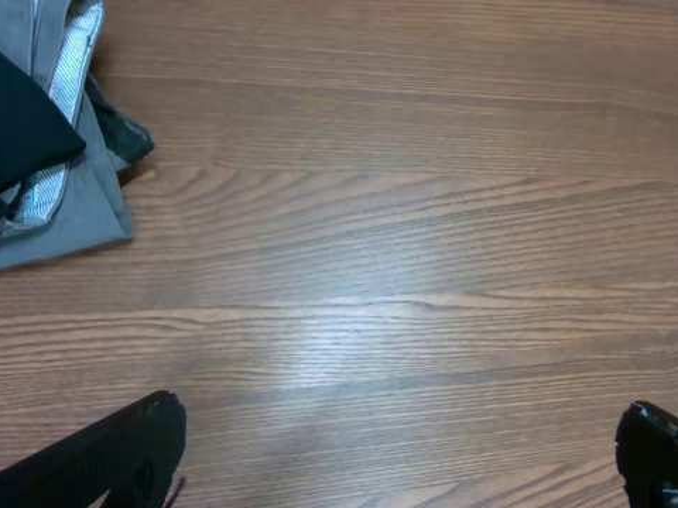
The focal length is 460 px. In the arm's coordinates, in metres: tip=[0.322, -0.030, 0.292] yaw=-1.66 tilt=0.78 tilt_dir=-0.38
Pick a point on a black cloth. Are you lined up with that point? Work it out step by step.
Black cloth: at (14, 138)
Spot straight below the gripper: (302, 394)
Gap right in the image: about -0.197 m
Gap up in the image: about 0.155 m
Image right, in the arm's axes = (cos(yaw), sin(yaw)) = (cos(-1.66), sin(-1.66)) = (-0.089, -0.996)
Image up, in the arm's axes = (-sin(yaw), cos(yaw)) = (0.996, -0.089)
Move = gap right * image right + gap up * image up = -0.197 * (-0.089, -0.996) + 0.155 * (0.996, -0.089) = (0.172, 0.182) m
Goal = tip + move = (0.322, -0.030) + (0.172, 0.182) = (0.494, 0.152) m
Distance to move = sqrt(0.172^2 + 0.182^2) = 0.250 m
Lined up (within 0.02 m)? 0.250 >= 0.02, so no
